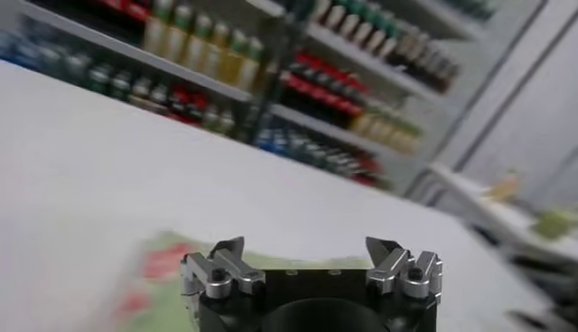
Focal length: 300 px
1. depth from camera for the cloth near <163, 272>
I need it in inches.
10.8 inches from the camera.
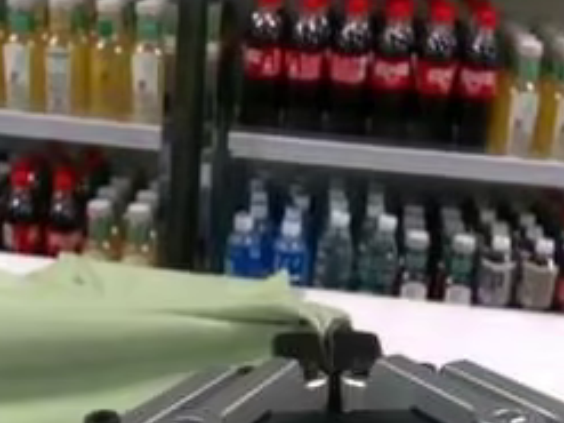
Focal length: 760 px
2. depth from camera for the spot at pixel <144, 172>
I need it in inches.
58.0 inches from the camera.
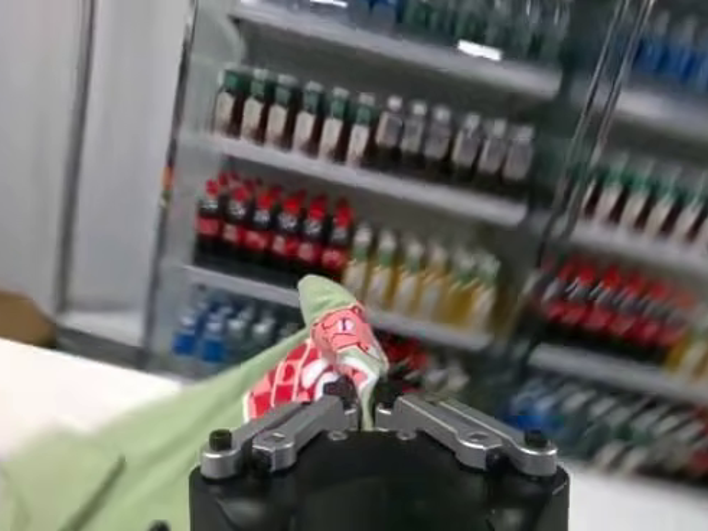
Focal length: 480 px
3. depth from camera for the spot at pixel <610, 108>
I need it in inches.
44.5 inches from the camera.
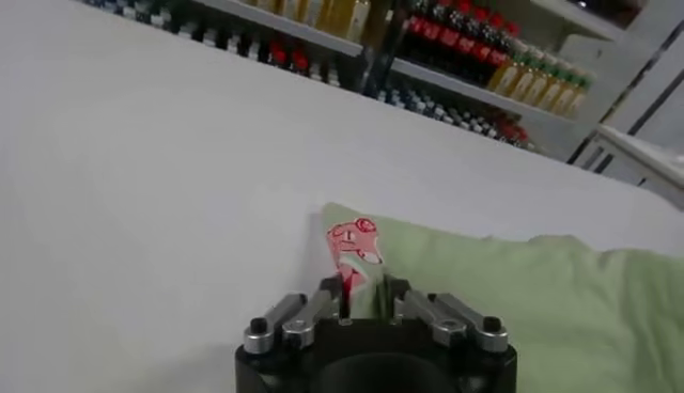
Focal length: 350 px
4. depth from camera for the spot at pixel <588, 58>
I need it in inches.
58.0 inches from the camera.
